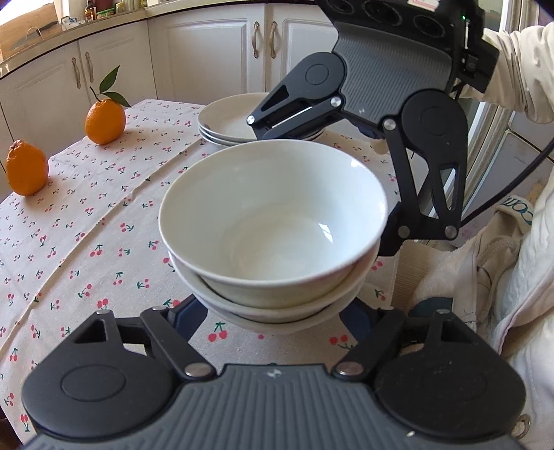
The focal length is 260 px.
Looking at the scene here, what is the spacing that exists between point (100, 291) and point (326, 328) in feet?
0.650

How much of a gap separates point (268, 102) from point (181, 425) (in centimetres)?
19.6

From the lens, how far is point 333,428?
0.039m

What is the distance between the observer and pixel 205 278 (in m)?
0.088

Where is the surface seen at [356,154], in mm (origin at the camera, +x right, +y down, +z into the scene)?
(119, -113, 350)

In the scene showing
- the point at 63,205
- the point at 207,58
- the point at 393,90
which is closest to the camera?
the point at 393,90

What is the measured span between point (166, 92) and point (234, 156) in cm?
125.4

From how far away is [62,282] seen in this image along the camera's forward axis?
19.0cm

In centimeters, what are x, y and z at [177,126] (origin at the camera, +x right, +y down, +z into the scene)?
(-17.1, -18.7, 40.7)

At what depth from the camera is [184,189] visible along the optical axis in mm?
134

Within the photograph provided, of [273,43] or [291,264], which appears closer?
[291,264]

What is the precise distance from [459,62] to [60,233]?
15.94 inches

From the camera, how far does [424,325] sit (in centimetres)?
9.2

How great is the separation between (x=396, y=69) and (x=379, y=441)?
0.175 meters

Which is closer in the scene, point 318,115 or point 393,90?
point 393,90

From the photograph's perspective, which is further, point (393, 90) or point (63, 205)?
point (63, 205)

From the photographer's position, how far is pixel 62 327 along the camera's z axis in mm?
161

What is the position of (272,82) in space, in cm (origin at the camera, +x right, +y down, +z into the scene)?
(-0.8, -55.8, 84.4)

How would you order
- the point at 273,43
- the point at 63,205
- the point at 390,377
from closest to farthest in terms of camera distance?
the point at 390,377, the point at 63,205, the point at 273,43

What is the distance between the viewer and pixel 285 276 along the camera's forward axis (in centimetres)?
13.5

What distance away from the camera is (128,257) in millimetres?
219

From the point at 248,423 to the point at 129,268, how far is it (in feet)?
0.701

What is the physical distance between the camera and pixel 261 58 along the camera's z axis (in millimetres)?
777
